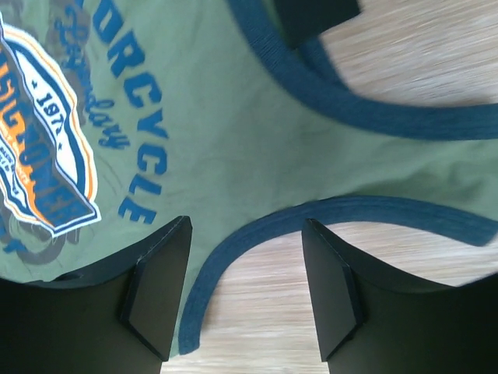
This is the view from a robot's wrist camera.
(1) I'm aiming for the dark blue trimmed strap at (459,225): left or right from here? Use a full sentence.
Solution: Compared with the jaws, the dark blue trimmed strap at (459,225) is off to the right.
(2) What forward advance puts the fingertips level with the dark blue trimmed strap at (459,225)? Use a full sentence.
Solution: The approach depth from the fingertips to the dark blue trimmed strap at (459,225) is about 1.1 centimetres.
